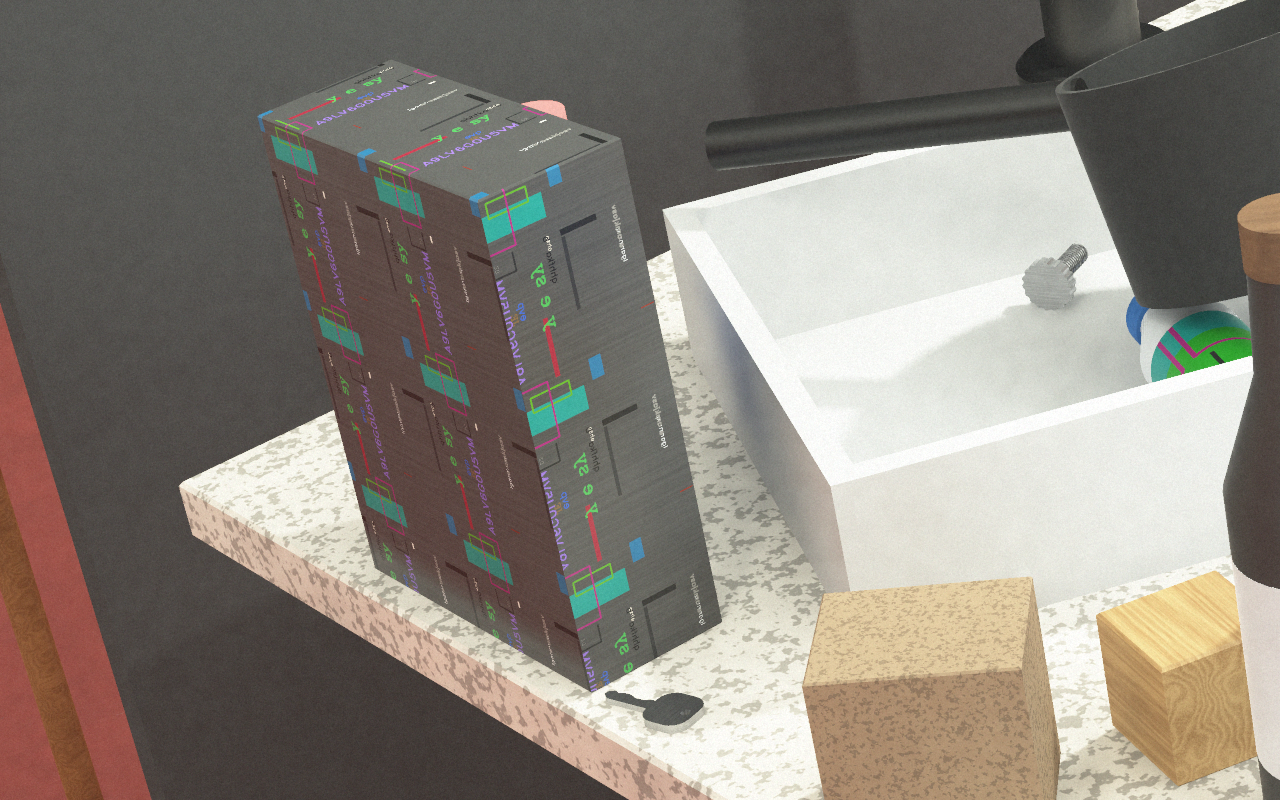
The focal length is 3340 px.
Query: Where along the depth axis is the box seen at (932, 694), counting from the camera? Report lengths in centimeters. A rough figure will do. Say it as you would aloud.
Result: One hundred twelve centimetres.
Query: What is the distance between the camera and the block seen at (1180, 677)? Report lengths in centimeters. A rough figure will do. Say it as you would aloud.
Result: One hundred fourteen centimetres.
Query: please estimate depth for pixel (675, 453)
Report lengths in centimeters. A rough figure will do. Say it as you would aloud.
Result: One hundred twenty-eight centimetres.
